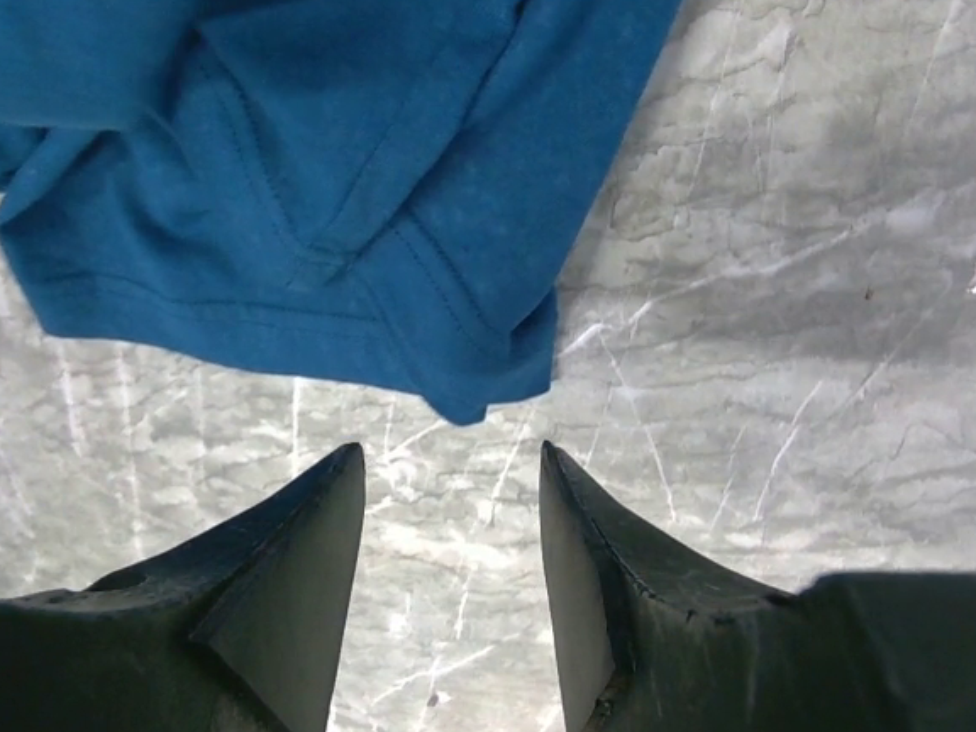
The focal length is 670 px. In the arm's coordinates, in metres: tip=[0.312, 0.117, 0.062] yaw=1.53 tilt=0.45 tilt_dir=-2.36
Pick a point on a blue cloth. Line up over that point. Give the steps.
Blue cloth: pixel (326, 177)
Where the gripper would land: (498, 377)
Gap right in the picture ≈ -0.038 m
Gap up in the picture ≈ 0.053 m
Picture right, in the arm's axes = (cos(yaw), sin(yaw)) = (cos(1.53), sin(1.53)) = (0.041, 0.999)
Picture up, in the arm's axes = (-sin(yaw), cos(yaw)) = (-0.999, 0.041)
Move = gap right × picture right + gap up × picture up = -0.038 × (0.041, 0.999) + 0.053 × (-0.999, 0.041) = (-0.055, -0.036) m
Target = tip + move = (0.312, 0.117) + (-0.055, -0.036) = (0.257, 0.081) m
Distance to move = √((-0.055)² + (-0.036)²) = 0.066 m
Lined up already (within 0.02 m)? 0.066 ≥ 0.02, so no
